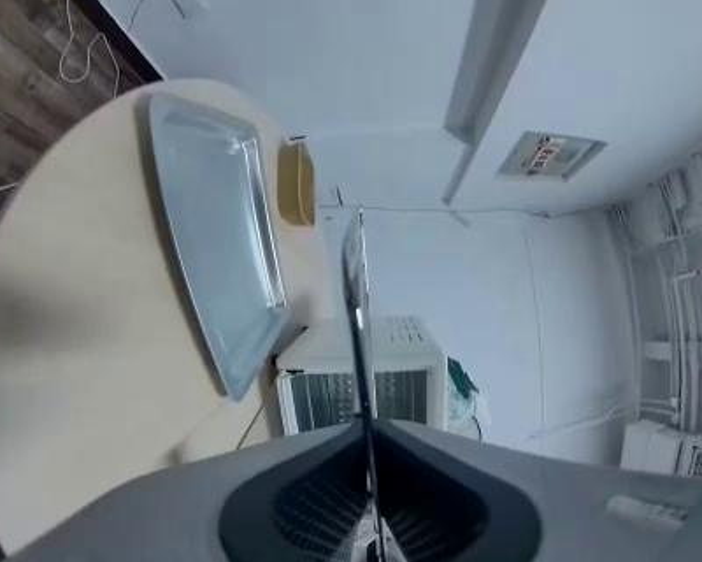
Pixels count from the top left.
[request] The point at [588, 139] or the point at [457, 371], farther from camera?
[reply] It's the point at [588, 139].
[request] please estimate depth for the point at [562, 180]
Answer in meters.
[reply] Close to 1.43 m.
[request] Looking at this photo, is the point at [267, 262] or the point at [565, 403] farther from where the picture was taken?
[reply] The point at [565, 403].
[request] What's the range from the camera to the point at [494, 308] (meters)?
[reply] The depth is 1.79 m.
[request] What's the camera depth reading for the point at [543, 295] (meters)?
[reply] Somewhere near 1.77 m.
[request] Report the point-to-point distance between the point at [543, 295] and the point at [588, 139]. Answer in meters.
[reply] Close to 1.18 m.
